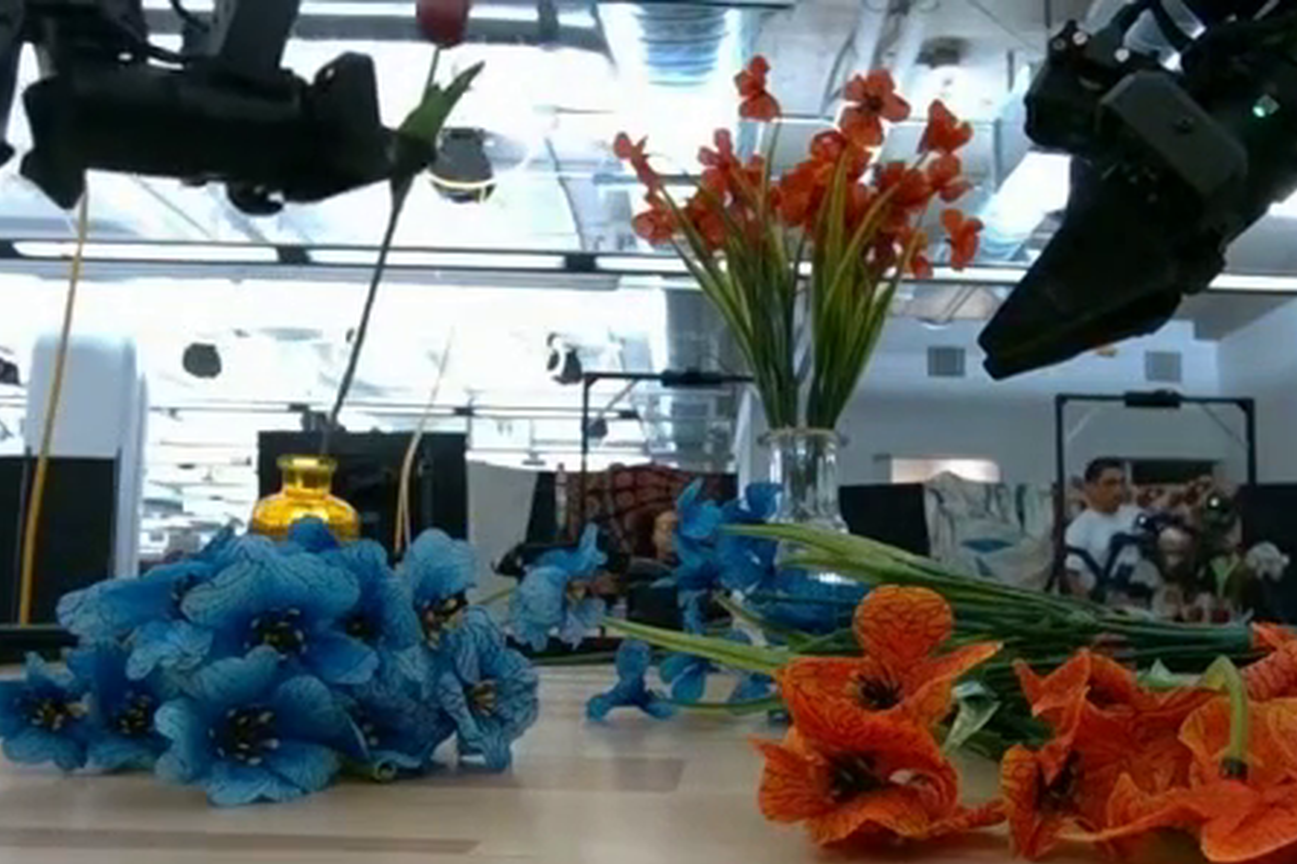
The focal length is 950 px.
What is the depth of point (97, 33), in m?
0.481
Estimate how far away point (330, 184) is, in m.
0.586
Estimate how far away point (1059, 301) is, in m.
0.380
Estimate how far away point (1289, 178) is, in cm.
38.1
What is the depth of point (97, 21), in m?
0.480
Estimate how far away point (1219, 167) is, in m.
0.313
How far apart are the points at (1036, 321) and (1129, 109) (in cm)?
8.7
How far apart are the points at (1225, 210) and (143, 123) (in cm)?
50.2
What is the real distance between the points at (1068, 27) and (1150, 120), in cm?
8.5
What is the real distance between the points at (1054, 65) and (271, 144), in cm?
41.1
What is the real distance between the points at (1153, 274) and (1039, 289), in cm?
4.2
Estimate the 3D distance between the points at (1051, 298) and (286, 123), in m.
0.426
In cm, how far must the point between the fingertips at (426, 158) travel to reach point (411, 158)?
1.8
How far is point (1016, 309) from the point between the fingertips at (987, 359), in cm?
3.9
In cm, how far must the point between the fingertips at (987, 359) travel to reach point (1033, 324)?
4.0
